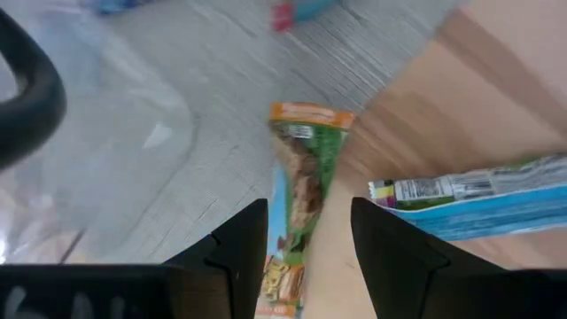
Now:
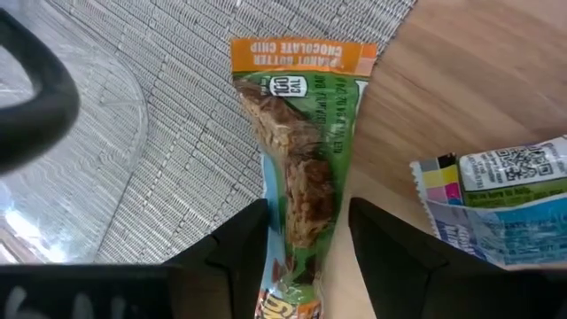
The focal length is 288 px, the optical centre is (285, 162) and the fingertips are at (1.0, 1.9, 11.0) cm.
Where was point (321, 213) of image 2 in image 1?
[313, 208]
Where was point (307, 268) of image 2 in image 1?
[301, 241]
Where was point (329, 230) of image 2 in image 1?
[316, 218]
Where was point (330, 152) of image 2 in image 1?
[322, 172]
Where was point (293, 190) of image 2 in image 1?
[298, 193]
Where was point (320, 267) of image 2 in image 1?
[308, 240]
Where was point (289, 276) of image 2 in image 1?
[289, 246]
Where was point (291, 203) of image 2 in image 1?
[296, 201]
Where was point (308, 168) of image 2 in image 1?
[308, 181]
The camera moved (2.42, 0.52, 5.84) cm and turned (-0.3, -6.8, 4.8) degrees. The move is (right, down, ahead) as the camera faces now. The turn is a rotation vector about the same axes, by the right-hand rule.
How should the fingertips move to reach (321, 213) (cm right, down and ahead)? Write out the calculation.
Same point in image 1: (313, 208)
Lens distortion: small
Corrected for the turn = (313, 208) rotated by (0.3, 6.8, -4.8) degrees = (352, 203)
Parallax in x = 352 - 321 = 31 px
Pixels from centre = 352 - 285 = 67 px
Depth = (focal length * move right - pixels from centre * move ahead) / parallax = (288 * 2.42 - 67 * 5.84) / 31 = (696.96 - 391.28) / 31 = 305.68 / 31 = 9.9 cm
Right of the camera = (x - centre x) * depth / focal length = (321 - 285) * 9.9 / 288 = 1.2 cm
Down from the camera = (y - centre y) * depth / focal length = (213 - 162) * 9.9 / 288 = 1.8 cm
From the fingertips = (right, down, depth) - fingertips = (1.2, 1.8, 9.9) - (1.0, 1.9, 11.0) = (0.2, -0.1, -1.1) cm
Between the fingers? yes
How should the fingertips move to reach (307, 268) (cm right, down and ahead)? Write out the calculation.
Same point in image 1: (301, 241)
Lens distortion: small
Corrected for the turn = (301, 241) rotated by (0.3, 6.8, -4.8) degrees = (342, 237)
Parallax in x = 342 - 307 = 35 px
Pixels from centre = 342 - 285 = 57 px
Depth = (focal length * move right - pixels from centre * move ahead) / parallax = (288 * 2.42 - 57 * 5.84) / 35 = (696.96 - 332.88) / 35 = 364.08 / 35 = 10.4 cm
Right of the camera = (x - centre x) * depth / focal length = (307 - 285) * 10.4 / 288 = 0.8 cm
Down from the camera = (y - centre y) * depth / focal length = (268 - 162) * 10.4 / 288 = 3.8 cm
From the fingertips = (right, down, depth) - fingertips = (0.8, 3.8, 10.4) - (1.0, 1.9, 11.0) = (-0.2, 1.9, -0.6) cm
Between the fingers? maybe
